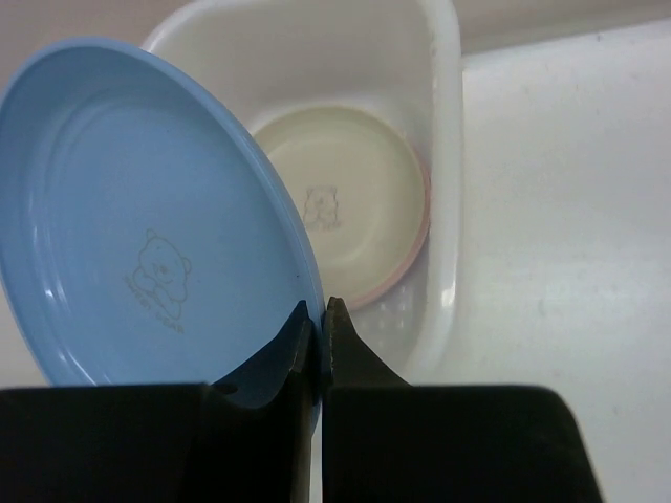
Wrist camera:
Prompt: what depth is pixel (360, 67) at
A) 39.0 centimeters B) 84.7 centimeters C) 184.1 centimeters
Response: A)

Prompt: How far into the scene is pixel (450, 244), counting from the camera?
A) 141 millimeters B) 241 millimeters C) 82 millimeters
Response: B)

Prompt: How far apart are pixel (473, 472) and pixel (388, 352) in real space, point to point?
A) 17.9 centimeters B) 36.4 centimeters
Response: B)

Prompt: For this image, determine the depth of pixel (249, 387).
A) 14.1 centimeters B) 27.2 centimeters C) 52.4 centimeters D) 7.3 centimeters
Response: D)

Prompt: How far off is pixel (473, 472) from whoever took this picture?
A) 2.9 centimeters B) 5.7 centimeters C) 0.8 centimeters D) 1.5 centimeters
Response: A)

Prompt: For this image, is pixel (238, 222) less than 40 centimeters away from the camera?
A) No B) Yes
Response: B)

